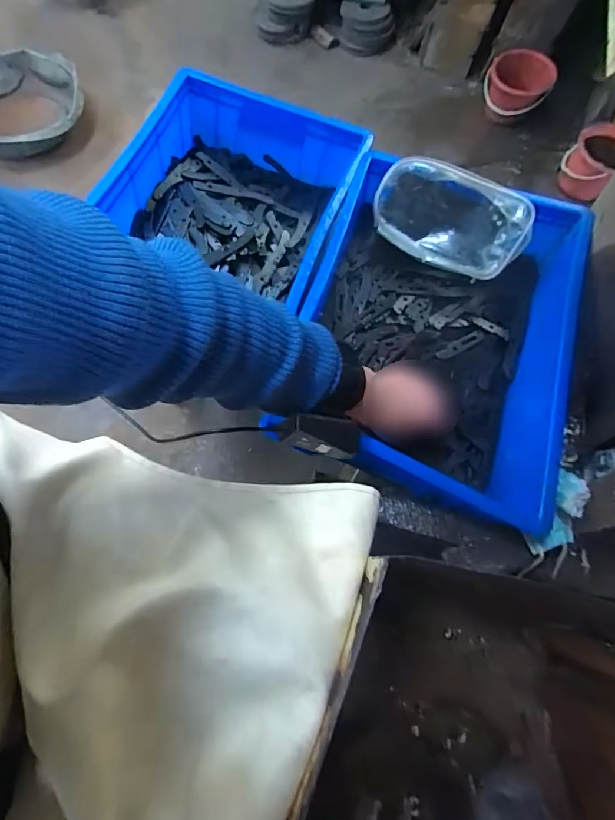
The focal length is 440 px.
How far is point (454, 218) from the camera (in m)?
0.563
